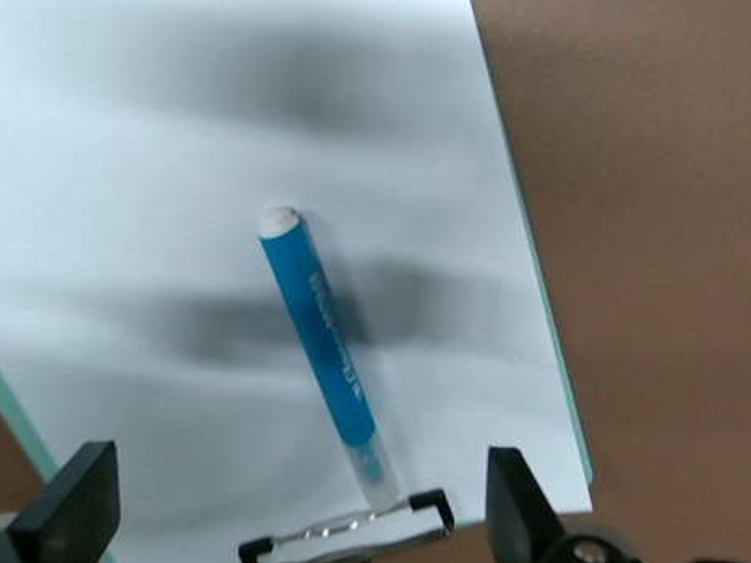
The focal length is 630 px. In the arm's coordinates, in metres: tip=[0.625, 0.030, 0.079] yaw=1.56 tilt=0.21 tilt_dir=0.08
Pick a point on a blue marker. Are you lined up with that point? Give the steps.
Blue marker: pixel (326, 351)
Where the gripper would land: (313, 337)
Error right in the picture ~ 0.004 m
Error up in the picture ~ -0.006 m
Picture right, in the arm's axes = (cos(yaw), sin(yaw)) = (cos(1.56), sin(1.56)) = (0.011, 1.000)
Picture up, in the arm's axes = (-sin(yaw), cos(yaw)) = (-1.000, 0.011)
Move = error right * picture right + error up * picture up = 0.004 * (0.011, 1.000) + (-0.006) * (-1.000, 0.011) = (0.006, 0.004) m
New position = tip + move = (0.625, 0.030) + (0.006, 0.004) = (0.631, 0.034) m
Distance to move = sqrt(0.006**2 + 0.004**2) = 0.007 m
Lined up (within 0.02 m)? 0.007 < 0.02, so yes
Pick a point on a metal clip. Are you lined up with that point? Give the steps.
Metal clip: pixel (346, 541)
Where the gripper would land: (313, 337)
Error right in the picture ~ 0.010 m
Error up in the picture ~ -0.108 m
Picture right, in the arm's axes = (cos(yaw), sin(yaw)) = (cos(1.56), sin(1.56)) = (0.011, 1.000)
Picture up, in the arm's axes = (-sin(yaw), cos(yaw)) = (-1.000, 0.011)
Move = error right * picture right + error up * picture up = 0.010 * (0.011, 1.000) + (-0.108) * (-1.000, 0.011) = (0.108, 0.009) m
New position = tip + move = (0.625, 0.030) + (0.108, 0.009) = (0.733, 0.039) m
Distance to move = sqrt(0.108**2 + 0.009**2) = 0.108 m
Lined up (within 0.02 m)? 0.108 >= 0.02, so no
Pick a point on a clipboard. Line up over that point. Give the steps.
Clipboard: pixel (151, 85)
Where the gripper would land: (313, 337)
Error right in the picture ~ -0.052 m
Error up in the picture ~ 0.089 m
Picture right, in the arm's axes = (cos(yaw), sin(yaw)) = (cos(1.56), sin(1.56)) = (0.011, 1.000)
Picture up, in the arm's axes = (-sin(yaw), cos(yaw)) = (-1.000, 0.011)
Move = error right * picture right + error up * picture up = -0.052 * (0.011, 1.000) + 0.089 * (-1.000, 0.011) = (-0.090, -0.051) m
New position = tip + move = (0.625, 0.030) + (-0.090, -0.051) = (0.535, -0.021) m
Distance to move = sqrt((-0.090)**2 + (-0.051)**2) = 0.103 m
Lined up already (within 0.02 m)? 0.103 >= 0.02, so no
